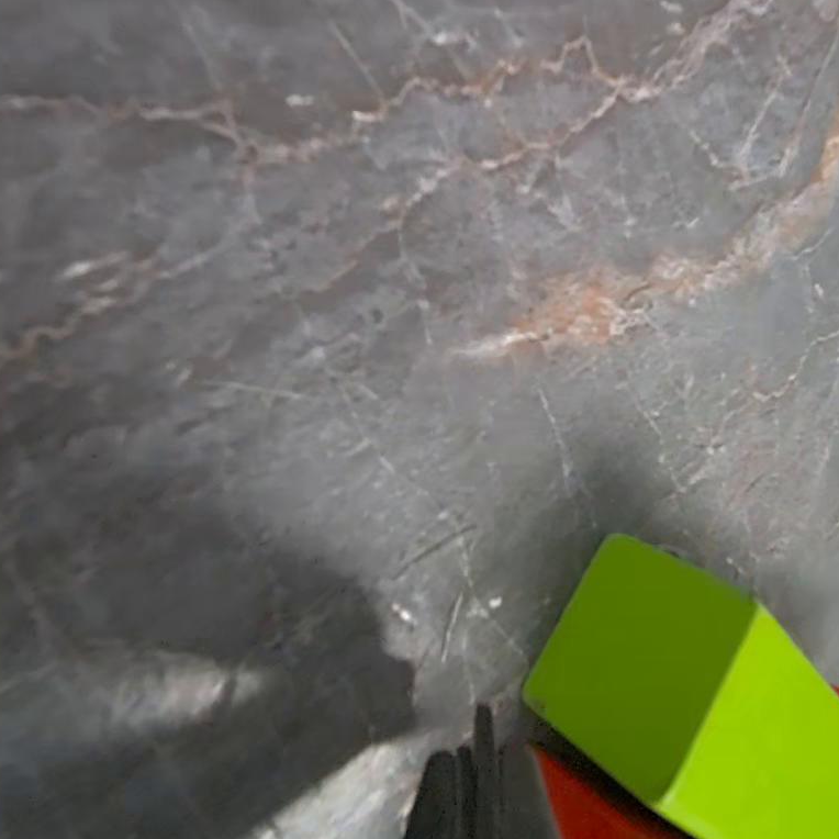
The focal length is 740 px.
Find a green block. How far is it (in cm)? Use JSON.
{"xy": [674, 682], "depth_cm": 10.6}
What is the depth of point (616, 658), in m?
0.112
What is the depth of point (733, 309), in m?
0.137
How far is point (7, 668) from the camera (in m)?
0.073
